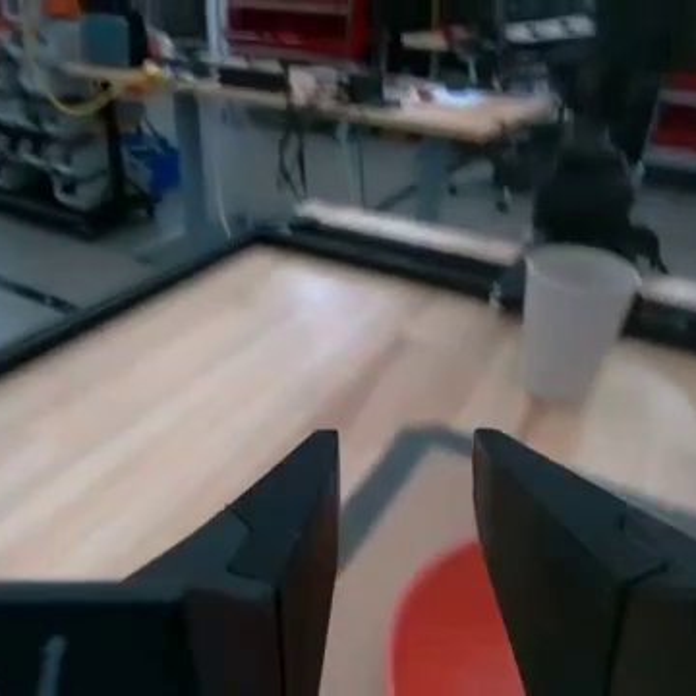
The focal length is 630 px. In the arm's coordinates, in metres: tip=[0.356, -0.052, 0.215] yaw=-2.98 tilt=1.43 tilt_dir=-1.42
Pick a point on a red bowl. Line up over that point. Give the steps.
Red bowl: pixel (449, 635)
Going straight down, the gripper lands: below the image
Error right in the image ~ 0.053 m
Error up in the image ~ 0.107 m
Image right, in the arm's axes = (cos(yaw), sin(yaw)) = (cos(-2.98), sin(-2.98)) = (-0.987, -0.161)
Image up, in the arm's axes = (-sin(yaw), cos(yaw)) = (0.161, -0.987)
Move = error right * image right + error up * image up = 0.053 * (-0.987, -0.161) + 0.107 * (0.161, -0.987) = (-0.035, -0.114) m
Target = tip + move = (0.356, -0.052) + (-0.035, -0.114) = (0.321, -0.166) m
Length of the move = sqrt((-0.035)**2 + (-0.114)**2) = 0.119 m
Already lined up (within 0.02 m)? 0.119 >= 0.02, so no
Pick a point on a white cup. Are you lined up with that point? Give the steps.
White cup: pixel (577, 321)
Going straight down, the gripper lands: below the image
Error right in the image ~ 0.167 m
Error up in the image ~ 0.336 m
Image right, in the arm's axes = (cos(yaw), sin(yaw)) = (cos(-2.98), sin(-2.98)) = (-0.987, -0.161)
Image up, in the arm's axes = (-sin(yaw), cos(yaw)) = (0.161, -0.987)
Move = error right * image right + error up * image up = 0.167 * (-0.987, -0.161) + 0.336 * (0.161, -0.987) = (-0.111, -0.359) m
Target = tip + move = (0.356, -0.052) + (-0.111, -0.359) = (0.245, -0.411) m
Length of the move = sqrt((-0.111)**2 + (-0.359)**2) = 0.376 m
Lined up (within 0.02 m)? 0.376 >= 0.02, so no
